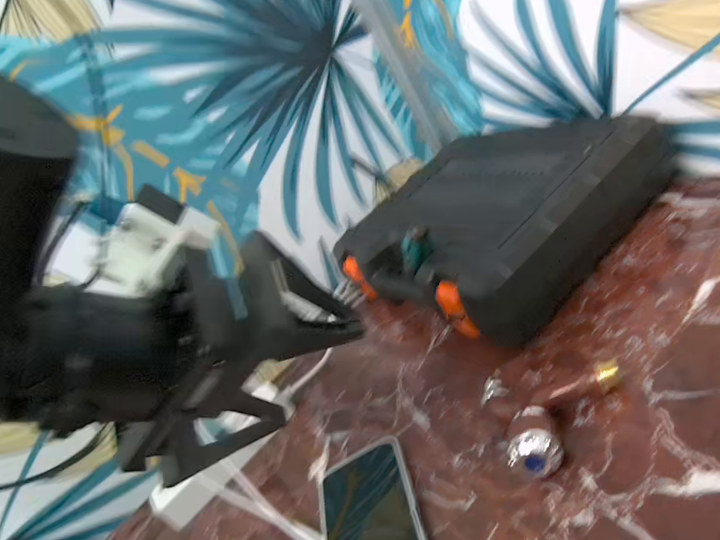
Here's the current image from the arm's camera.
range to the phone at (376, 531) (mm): 391
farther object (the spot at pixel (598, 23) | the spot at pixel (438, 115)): spot at pixel (438, 115)
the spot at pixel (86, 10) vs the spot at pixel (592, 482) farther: spot at pixel (86, 10)
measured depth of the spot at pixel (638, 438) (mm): 307
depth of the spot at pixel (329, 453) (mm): 516
